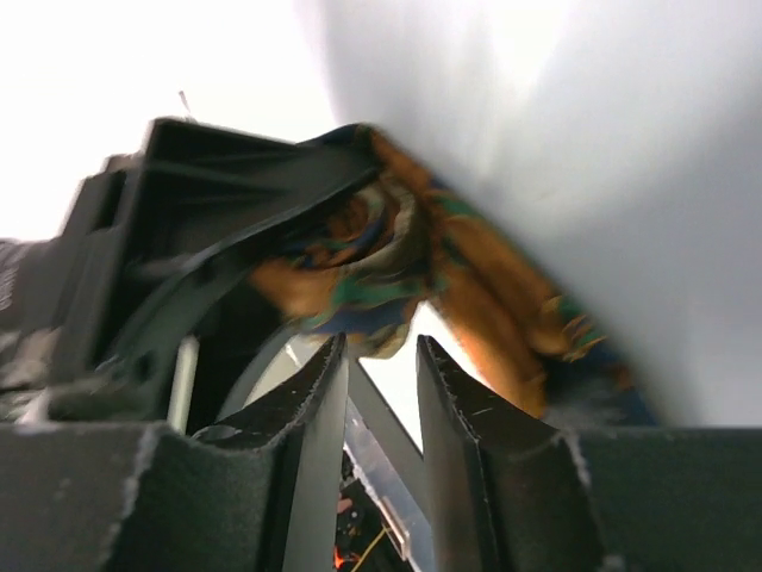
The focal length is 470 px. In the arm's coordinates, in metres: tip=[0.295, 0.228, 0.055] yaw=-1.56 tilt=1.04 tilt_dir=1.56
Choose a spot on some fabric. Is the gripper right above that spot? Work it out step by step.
Fabric: at (406, 243)
Spot straight below the gripper: (448, 298)
Gap right in the picture ≈ -0.018 m
Gap up in the picture ≈ 0.013 m
Picture right, in the arm's axes = (cos(yaw), sin(yaw)) = (cos(-1.56), sin(-1.56)) = (0.011, -1.000)
Picture up, in the arm's axes = (-sin(yaw), cos(yaw)) = (1.000, 0.011)
Move = gap right × picture right + gap up × picture up = -0.018 × (0.011, -1.000) + 0.013 × (1.000, 0.011) = (0.013, 0.018) m
Target = tip + move = (0.295, 0.228) + (0.013, 0.018) = (0.308, 0.246) m
Distance to move = √(0.013² + 0.018²) = 0.022 m
Lined up (within 0.02 m)? 0.022 ≥ 0.02, so no
